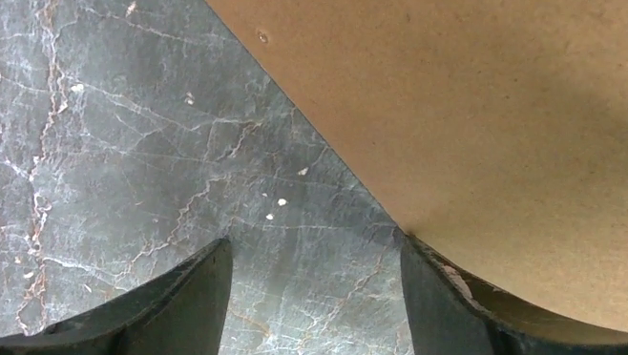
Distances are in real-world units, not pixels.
Can you estimate how far the spot at (210, 111) is from the spot at (66, 214)? Answer: 0.066 m
Is the spot at (274, 247) further away from the camera than the spot at (157, 110)? Write 1 for yes and 0 for no. Answer: 1
Please report the distance between the lens and the spot at (66, 214). Answer: 0.144 m
What depth does the camera see the spot at (301, 136) at? Answer: 0.133 m
